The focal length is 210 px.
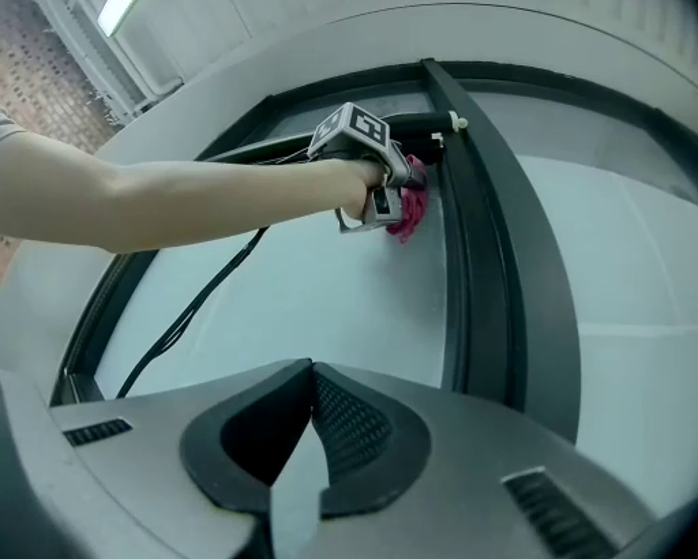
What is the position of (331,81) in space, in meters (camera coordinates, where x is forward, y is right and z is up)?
(0.854, -0.048, 1.108)

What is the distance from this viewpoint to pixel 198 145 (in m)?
0.616

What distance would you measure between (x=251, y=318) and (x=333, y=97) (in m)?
1.248

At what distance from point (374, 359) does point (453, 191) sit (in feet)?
0.870

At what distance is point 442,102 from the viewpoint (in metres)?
0.463

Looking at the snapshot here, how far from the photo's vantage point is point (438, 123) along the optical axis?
32.3 centimetres

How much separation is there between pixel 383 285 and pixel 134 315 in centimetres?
63.6

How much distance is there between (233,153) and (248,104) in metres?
0.775

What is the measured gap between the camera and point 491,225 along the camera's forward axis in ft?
0.711

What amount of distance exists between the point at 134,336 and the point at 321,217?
55.6 cm

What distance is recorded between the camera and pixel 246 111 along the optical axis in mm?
821

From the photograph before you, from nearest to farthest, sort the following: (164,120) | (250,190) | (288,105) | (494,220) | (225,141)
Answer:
(250,190) < (494,220) < (164,120) < (225,141) < (288,105)

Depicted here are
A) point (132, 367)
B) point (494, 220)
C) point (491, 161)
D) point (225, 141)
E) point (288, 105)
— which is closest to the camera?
point (494, 220)

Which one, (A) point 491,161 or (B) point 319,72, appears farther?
(B) point 319,72

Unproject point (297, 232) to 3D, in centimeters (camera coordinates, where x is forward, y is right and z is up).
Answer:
(39.8, -10.2, 9.5)

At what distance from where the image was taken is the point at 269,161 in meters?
0.428

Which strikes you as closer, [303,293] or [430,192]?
[303,293]

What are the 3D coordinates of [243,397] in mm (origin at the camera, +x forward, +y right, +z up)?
(65, -37, -45)

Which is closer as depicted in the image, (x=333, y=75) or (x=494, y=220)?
(x=494, y=220)

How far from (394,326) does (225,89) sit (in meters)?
1.270

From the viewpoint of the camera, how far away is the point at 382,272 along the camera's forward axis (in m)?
0.321

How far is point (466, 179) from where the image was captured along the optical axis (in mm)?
262

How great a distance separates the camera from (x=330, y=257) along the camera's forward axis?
35.4 centimetres
